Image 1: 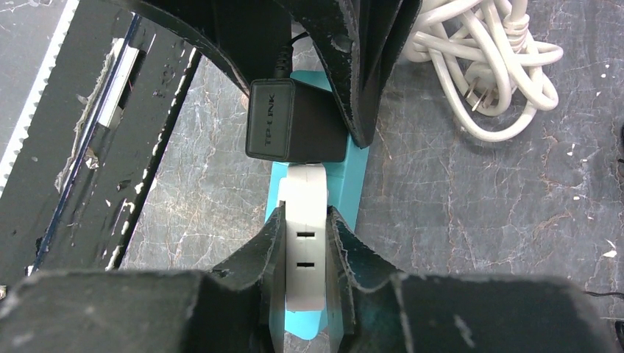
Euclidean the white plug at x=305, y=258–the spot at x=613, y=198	23.0 centimetres
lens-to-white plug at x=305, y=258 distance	12.6 centimetres
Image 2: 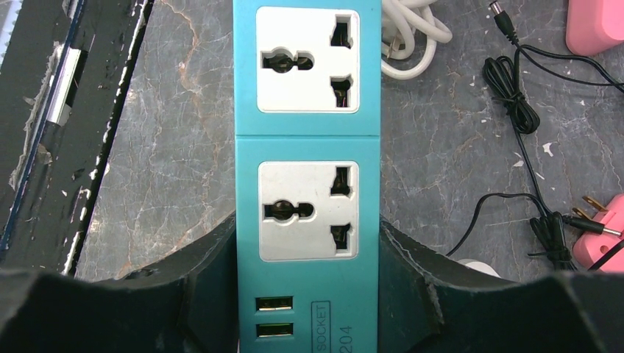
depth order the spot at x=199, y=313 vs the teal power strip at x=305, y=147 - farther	The teal power strip at x=305, y=147
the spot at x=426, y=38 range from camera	26.3 centimetres
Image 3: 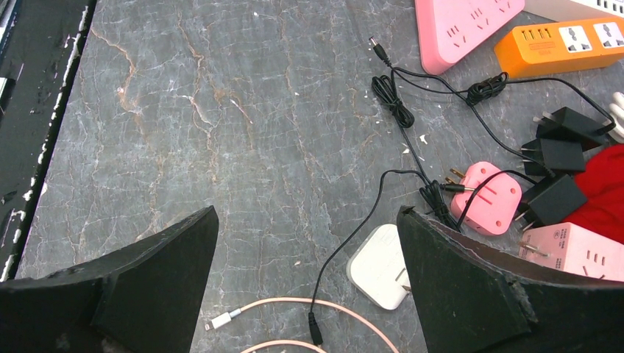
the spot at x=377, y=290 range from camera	27.2 centimetres
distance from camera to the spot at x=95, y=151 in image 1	26.0 centimetres
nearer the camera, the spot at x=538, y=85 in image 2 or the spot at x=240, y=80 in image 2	The spot at x=240, y=80 in image 2
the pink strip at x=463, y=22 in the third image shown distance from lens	34.3 centimetres
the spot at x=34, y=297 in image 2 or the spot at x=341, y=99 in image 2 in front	The spot at x=34, y=297 in image 2
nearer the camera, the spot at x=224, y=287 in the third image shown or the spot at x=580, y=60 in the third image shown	The spot at x=224, y=287 in the third image shown
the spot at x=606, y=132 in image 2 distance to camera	24.2 centimetres
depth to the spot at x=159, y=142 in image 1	25.6 centimetres
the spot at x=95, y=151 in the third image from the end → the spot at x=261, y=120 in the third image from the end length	19.8 centimetres
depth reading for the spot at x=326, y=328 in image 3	27.3 centimetres
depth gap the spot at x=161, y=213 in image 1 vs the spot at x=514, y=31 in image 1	6.6 centimetres
